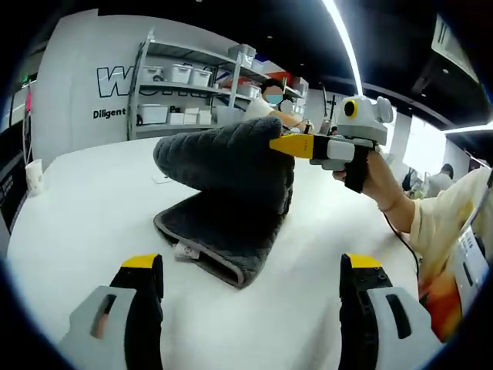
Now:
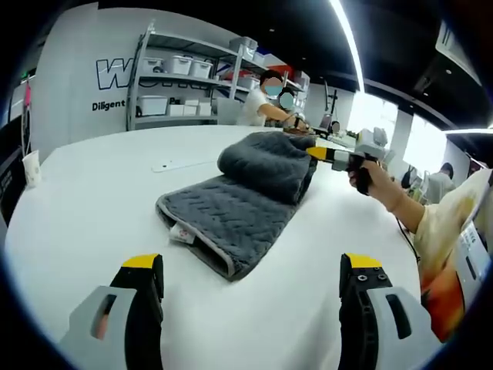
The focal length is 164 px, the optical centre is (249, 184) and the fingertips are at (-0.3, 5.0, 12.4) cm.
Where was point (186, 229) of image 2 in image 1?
[190, 246]
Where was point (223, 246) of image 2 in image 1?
[229, 258]
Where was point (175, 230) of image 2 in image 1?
[179, 248]
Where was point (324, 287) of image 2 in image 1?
[325, 293]
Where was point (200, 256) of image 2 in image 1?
[207, 269]
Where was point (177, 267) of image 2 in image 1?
[184, 279]
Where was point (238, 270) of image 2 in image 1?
[246, 278]
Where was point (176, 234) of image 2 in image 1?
[180, 252]
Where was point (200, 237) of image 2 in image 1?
[205, 252]
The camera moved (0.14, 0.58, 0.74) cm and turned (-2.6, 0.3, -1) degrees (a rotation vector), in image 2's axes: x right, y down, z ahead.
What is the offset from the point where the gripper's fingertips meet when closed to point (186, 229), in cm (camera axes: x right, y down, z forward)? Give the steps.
In image 1: (190, 246)
Lens distortion: small
Corrected for the turn = (190, 246) rotated by (2.6, -0.3, 1) degrees = (189, 237)
Parallax in y = 237 - 229 = 8 px, too small to triangulate
Depth by eye: about 17.8 cm
Right of the camera: about -7.5 cm
Down from the camera: about 5.3 cm
From the fingertips = (right, down, depth) - fingertips = (-7.5, 5.3, 17.8) - (-0.3, 5.0, 12.4) = (-7.2, 0.3, 5.4) cm
Between the fingers? no
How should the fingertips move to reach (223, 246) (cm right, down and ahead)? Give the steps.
In image 1: (229, 258)
Lens distortion: small
Corrected for the turn = (229, 258) rotated by (2.6, -0.3, 1) degrees = (227, 249)
Parallax in x = 227 - 223 = 4 px, too small to triangulate
Depth by eye: about 16.5 cm
Right of the camera: about -2.8 cm
Down from the camera: about 6.6 cm
From the fingertips = (right, down, depth) - fingertips = (-2.8, 6.6, 16.5) - (-0.3, 5.0, 12.4) = (-2.5, 1.6, 4.1) cm
Between the fingers? no
